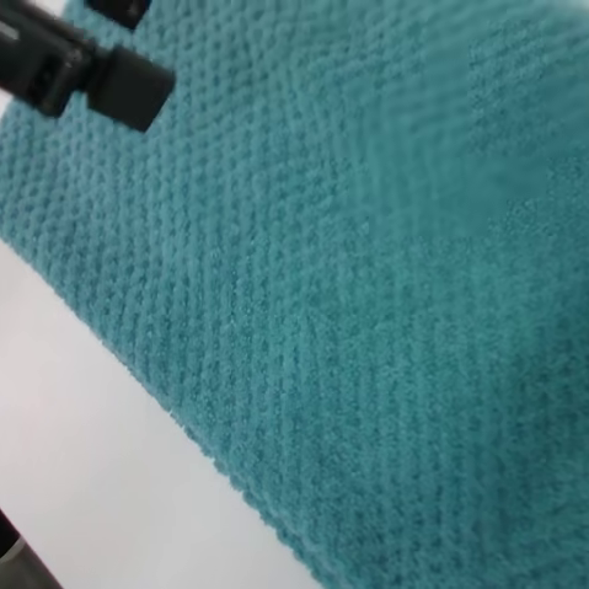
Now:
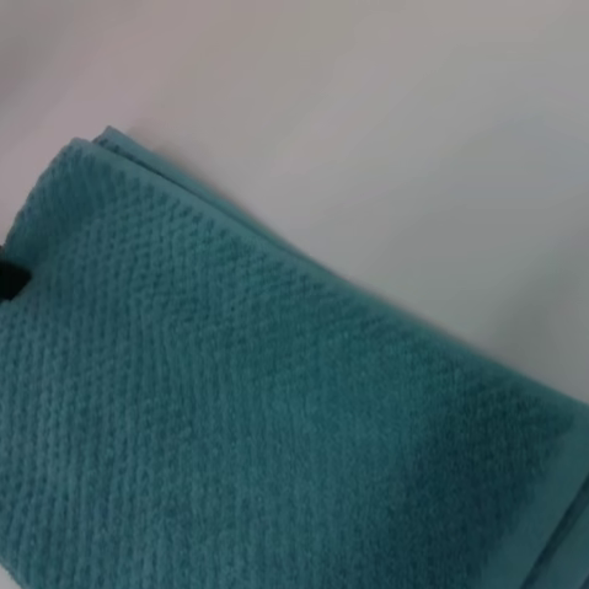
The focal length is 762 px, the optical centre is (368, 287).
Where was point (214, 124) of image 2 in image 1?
out of view
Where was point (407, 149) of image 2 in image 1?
out of view
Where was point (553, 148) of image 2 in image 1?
out of view
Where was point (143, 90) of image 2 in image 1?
out of view
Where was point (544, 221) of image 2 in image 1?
out of view
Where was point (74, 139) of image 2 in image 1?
out of view
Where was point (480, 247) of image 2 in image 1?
out of view
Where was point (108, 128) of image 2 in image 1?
out of view
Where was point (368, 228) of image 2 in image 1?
out of view
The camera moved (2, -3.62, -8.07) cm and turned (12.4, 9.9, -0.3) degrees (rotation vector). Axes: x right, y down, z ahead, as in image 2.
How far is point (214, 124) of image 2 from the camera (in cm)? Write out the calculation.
Match in image 1: out of view, so can't triangulate
Depth ~ 36.1 cm
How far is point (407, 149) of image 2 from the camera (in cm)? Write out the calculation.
Match in image 1: out of view, so can't triangulate
Depth ~ 34.7 cm
